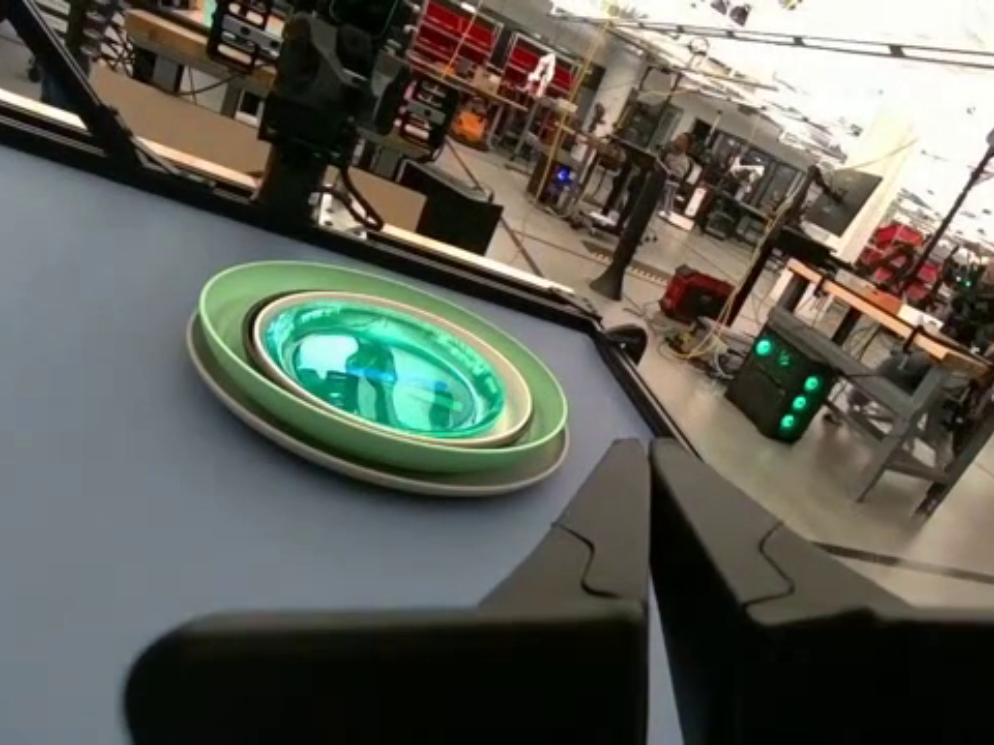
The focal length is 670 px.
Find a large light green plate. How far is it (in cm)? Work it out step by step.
Pixel: (249, 282)
Opposite edges: (204, 320), (564, 423)
Size in the image = sqrt((564 - 204)^2 + (423 - 320)^2) = 374 px
True size: about 23.2 cm
Distance = focal length * true size / size in the image = 670 * 23.2 / 374 = 41.6 cm
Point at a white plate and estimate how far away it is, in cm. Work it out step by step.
Pixel: (506, 431)
Opposite edges: (248, 323), (531, 411)
Size in the image = sqrt((531 - 248)^2 + (411 - 323)^2) = 296 px
True size: about 18.6 cm
Distance = focal length * true size / size in the image = 670 * 18.6 / 296 = 42.1 cm
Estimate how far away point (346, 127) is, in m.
0.665
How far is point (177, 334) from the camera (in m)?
0.423
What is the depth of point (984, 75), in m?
4.575
